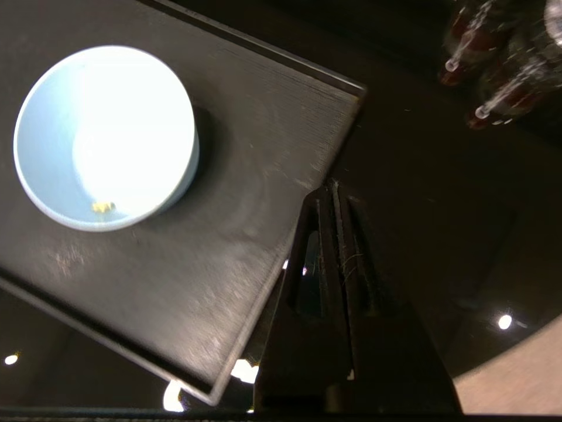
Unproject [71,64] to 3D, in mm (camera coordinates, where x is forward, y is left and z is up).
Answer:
(265, 143, 100)

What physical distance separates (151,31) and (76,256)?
7.52 inches

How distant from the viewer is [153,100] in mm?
293

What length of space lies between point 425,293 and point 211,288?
15.8cm

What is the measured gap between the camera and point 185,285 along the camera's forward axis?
28.4 centimetres

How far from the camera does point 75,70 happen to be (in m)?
0.269

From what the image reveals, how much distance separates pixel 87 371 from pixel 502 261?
314 mm

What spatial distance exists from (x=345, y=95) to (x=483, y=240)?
0.152 m

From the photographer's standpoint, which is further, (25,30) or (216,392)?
(25,30)

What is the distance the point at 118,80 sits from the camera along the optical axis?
0.281 metres

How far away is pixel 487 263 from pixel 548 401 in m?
0.553

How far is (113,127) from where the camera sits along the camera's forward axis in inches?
11.99

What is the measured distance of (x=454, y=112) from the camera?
29.1cm

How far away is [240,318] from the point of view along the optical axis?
0.904ft

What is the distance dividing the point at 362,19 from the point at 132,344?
313 mm

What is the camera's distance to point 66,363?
28.4cm

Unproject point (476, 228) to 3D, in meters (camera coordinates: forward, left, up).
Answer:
(0.275, -0.146, -0.013)

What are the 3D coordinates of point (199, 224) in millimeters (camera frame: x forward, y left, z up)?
(290, 62, -10)

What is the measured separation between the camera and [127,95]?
29.4cm
